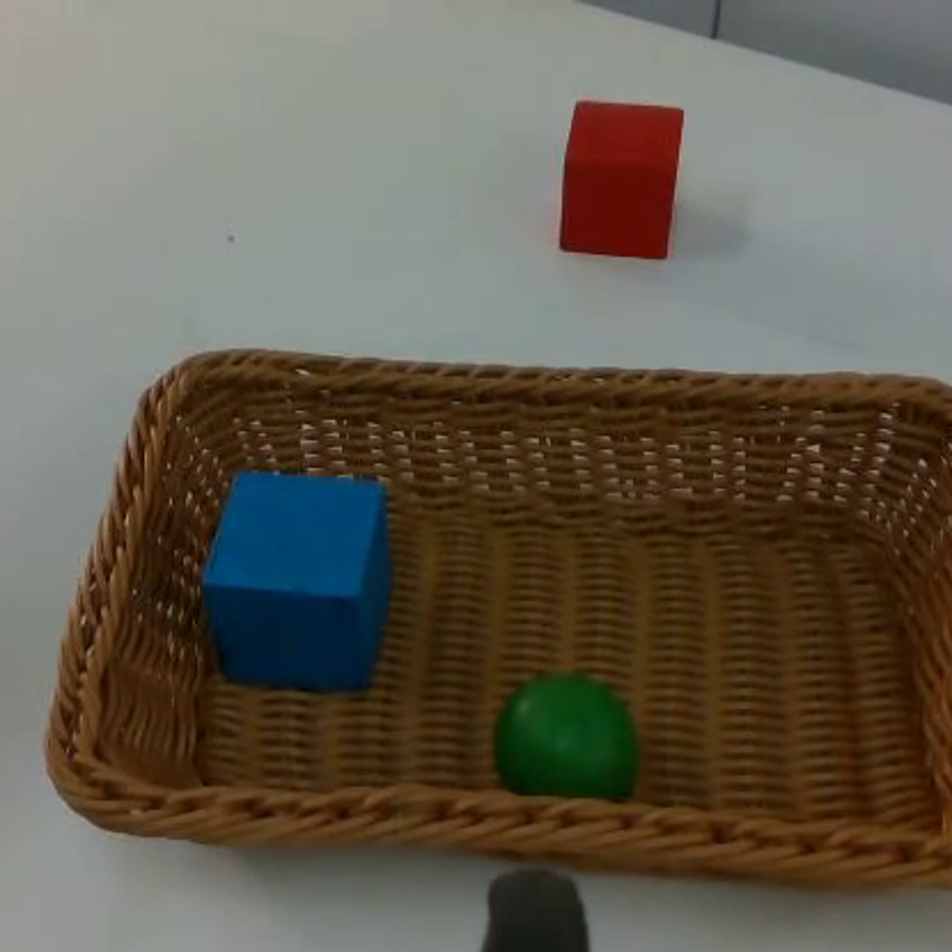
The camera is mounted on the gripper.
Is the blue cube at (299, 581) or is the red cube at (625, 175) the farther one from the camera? The red cube
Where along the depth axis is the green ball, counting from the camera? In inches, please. Roughly 16in
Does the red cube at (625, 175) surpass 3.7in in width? No
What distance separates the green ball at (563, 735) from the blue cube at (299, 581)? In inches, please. Roughly 4in
